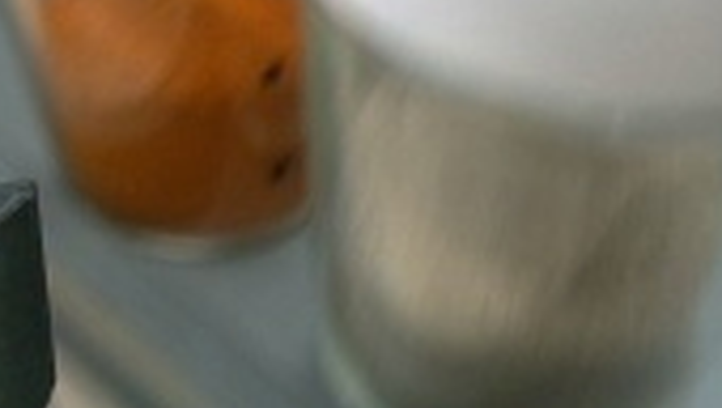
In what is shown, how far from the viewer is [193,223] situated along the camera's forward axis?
22.2cm

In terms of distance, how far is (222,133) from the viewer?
0.203 metres

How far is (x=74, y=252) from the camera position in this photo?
0.675ft

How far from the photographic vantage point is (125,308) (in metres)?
0.197

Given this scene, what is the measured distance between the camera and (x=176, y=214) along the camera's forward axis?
220 millimetres

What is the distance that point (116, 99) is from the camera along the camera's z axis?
198mm

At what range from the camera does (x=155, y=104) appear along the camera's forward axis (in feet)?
0.644

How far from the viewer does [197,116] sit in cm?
19.9

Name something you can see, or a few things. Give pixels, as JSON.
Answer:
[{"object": "white-lidded jar", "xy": [554, 180]}]
